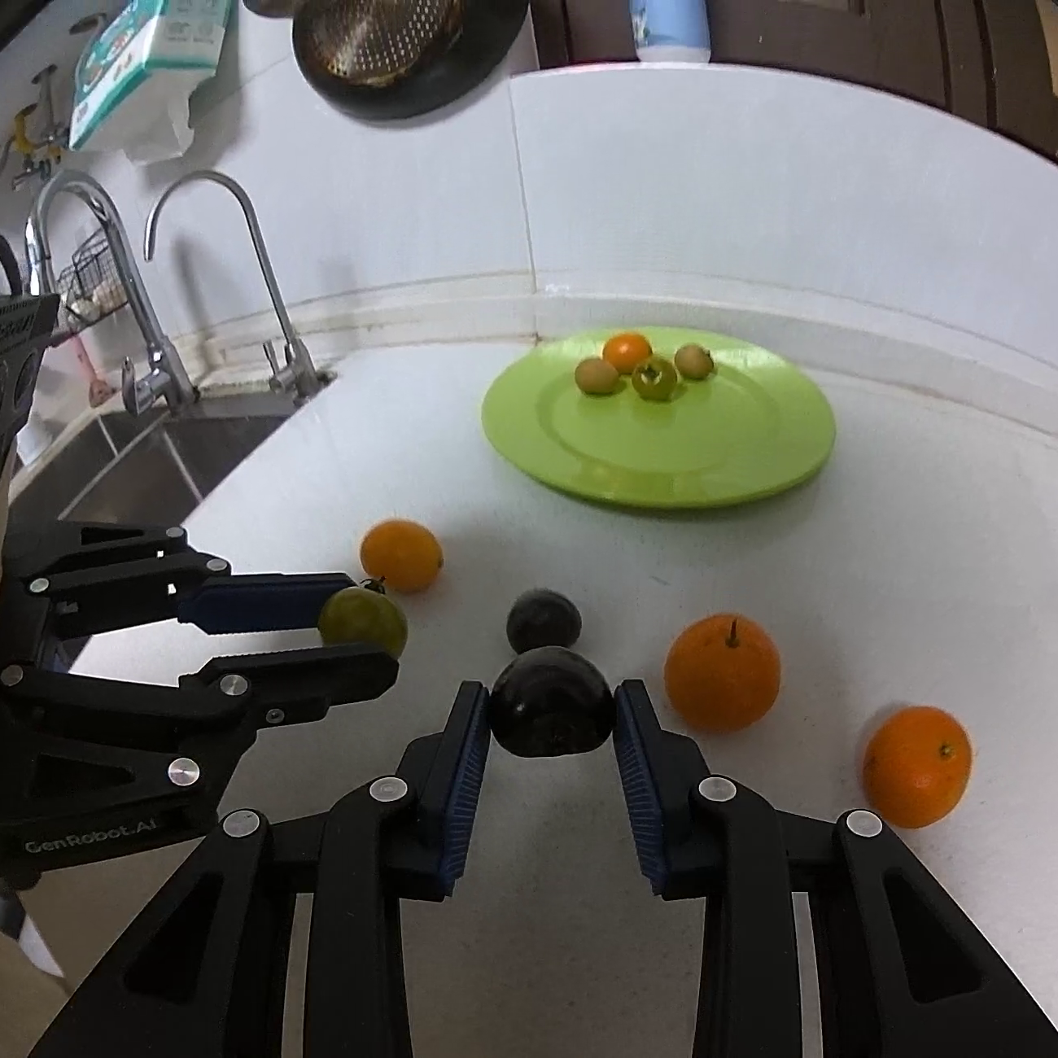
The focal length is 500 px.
If you number the objects in this photo along a horizontal line so that the dark fruit at 550,703 gets a larger number than the larger orange at 722,666, do you start counting from the right or left? Format: JSON
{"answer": "right"}
If this photo were mirrored left-to-right, would the larger orange at 722,666 then appear to the left of the dark fruit at 550,703? Format: JSON
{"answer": "yes"}
